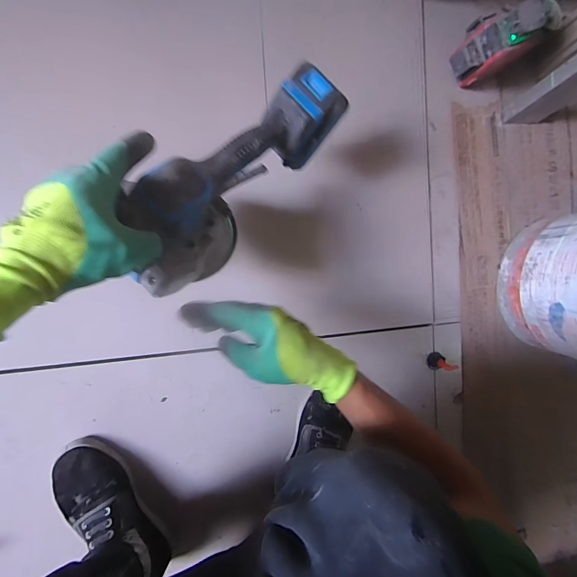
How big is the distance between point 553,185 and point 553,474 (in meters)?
0.59

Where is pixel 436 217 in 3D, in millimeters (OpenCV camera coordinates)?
(272, -130, 608)

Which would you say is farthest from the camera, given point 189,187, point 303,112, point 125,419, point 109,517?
point 125,419

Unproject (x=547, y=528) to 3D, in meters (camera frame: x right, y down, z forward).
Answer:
(0.525, 0.487, 0.670)

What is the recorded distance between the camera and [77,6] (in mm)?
495

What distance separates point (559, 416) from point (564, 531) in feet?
0.78

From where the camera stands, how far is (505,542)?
0.908 feet

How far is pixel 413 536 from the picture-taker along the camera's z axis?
0.577 ft

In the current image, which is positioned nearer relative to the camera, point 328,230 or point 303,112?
point 303,112

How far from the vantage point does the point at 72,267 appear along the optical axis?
0.797 ft

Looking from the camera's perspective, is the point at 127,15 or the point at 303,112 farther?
the point at 127,15

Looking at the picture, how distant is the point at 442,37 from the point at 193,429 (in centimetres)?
79.0

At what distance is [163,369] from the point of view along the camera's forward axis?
526 millimetres

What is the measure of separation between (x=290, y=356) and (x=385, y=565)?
0.19m

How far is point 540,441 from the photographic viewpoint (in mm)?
674

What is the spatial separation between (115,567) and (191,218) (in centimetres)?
42.6

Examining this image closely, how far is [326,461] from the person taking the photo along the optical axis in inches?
10.12

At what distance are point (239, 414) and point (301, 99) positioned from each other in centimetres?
47.2

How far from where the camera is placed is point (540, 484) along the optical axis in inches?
26.36

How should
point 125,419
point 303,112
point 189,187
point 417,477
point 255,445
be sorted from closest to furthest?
point 417,477
point 189,187
point 303,112
point 125,419
point 255,445

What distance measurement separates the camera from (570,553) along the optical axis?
67.2 cm

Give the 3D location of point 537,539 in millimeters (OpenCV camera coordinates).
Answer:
(498, 501, 660)

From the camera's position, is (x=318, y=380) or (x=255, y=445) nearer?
(x=318, y=380)
